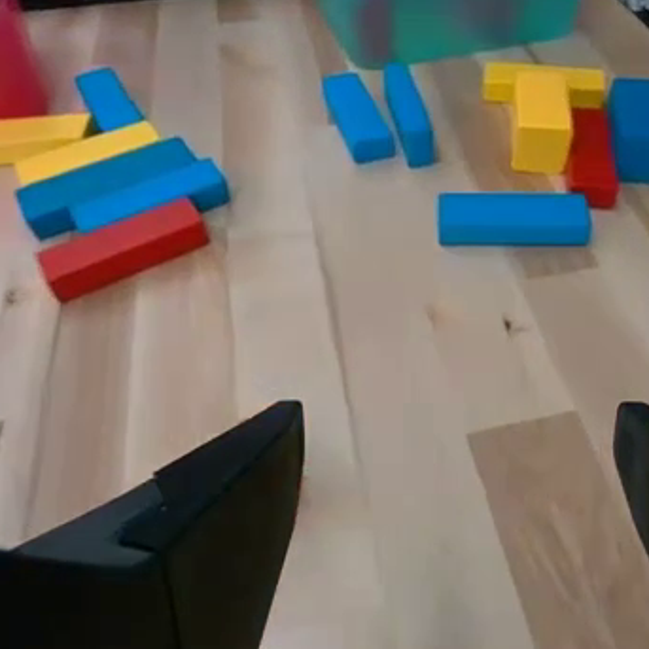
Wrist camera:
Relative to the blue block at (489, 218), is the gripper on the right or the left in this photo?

left

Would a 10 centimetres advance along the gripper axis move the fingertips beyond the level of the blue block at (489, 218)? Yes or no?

no

